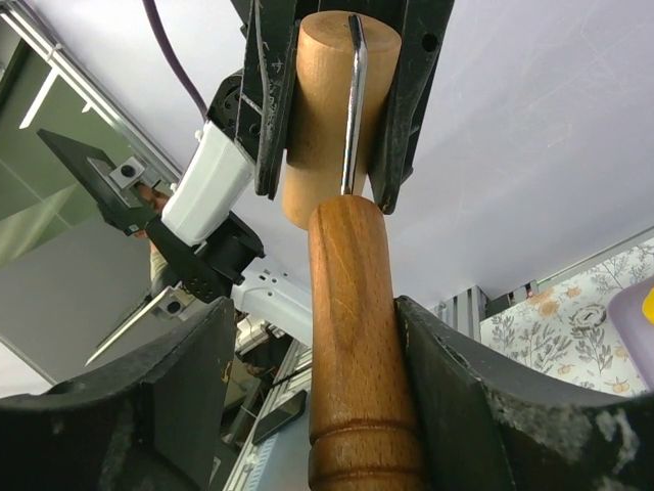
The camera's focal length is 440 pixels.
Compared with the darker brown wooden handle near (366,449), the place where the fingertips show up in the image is higher.
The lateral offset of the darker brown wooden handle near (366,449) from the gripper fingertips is 13 mm right.
